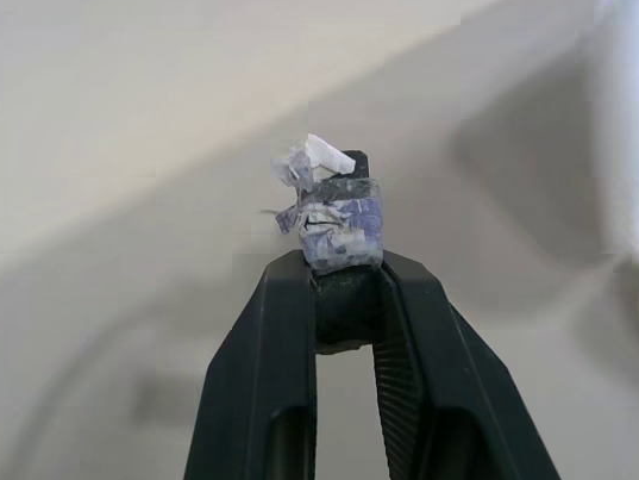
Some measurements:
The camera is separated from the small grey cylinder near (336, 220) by 88 mm.
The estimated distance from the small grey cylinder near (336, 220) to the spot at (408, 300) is 22 mm.
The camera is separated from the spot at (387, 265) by 87 mm.
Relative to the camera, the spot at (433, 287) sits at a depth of 80 mm.
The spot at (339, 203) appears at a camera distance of 90 mm.
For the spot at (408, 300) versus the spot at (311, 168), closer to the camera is the spot at (408, 300).
